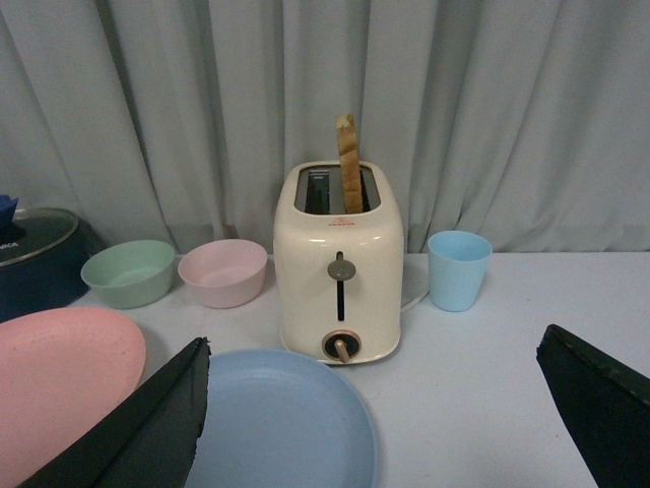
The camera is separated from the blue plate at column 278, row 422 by 37 cm.
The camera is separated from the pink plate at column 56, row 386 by 41 cm.
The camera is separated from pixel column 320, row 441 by 35 cm.
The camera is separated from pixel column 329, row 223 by 37 cm.
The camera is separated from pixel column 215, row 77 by 47 cm.
